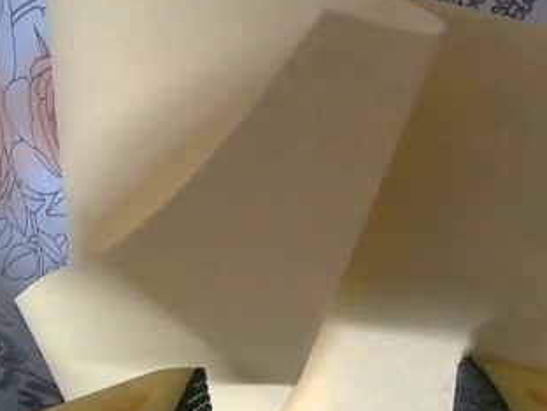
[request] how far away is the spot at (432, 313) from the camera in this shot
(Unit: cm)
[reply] 9.3
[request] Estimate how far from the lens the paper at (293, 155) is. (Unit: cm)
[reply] 9.3
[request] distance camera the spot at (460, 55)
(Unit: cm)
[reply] 7.6
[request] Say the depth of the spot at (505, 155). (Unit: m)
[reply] 0.078
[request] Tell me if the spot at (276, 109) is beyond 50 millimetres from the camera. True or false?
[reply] True.
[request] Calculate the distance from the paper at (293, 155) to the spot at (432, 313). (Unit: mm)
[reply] 28
